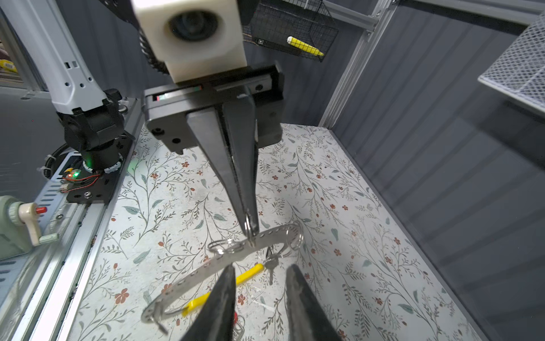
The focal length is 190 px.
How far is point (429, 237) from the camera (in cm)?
51.4
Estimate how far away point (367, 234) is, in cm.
49.6
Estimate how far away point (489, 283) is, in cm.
40.7
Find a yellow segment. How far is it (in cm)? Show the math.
Pixel: (294, 41)
Endpoints: (287, 38), (323, 55)
Span in pixels = sqrt((323 - 287)**2 + (55 - 38)**2) = 40 px
Real span ~ 11.4 cm
Distance from the camera = focal length * real span / span in pixels = 190 * 11.4 / 40 = 54.1 cm
